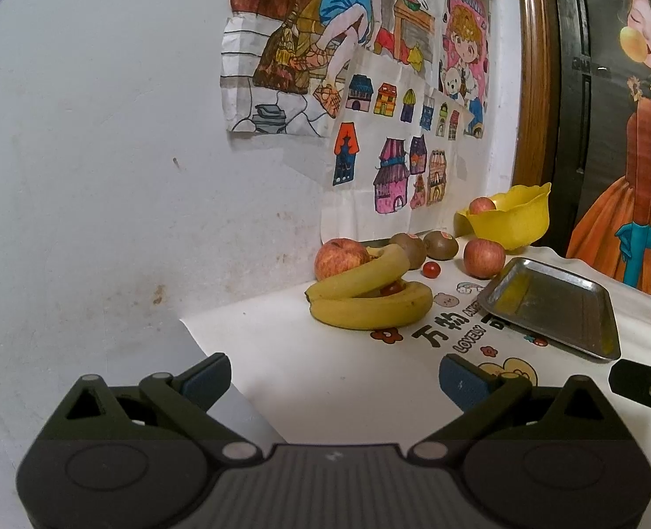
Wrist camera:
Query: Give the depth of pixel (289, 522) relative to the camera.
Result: 3.9 centimeters
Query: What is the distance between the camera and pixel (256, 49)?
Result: 25.6 centimeters
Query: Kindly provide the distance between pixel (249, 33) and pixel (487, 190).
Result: 72.4 centimeters
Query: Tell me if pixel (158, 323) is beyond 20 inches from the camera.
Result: No
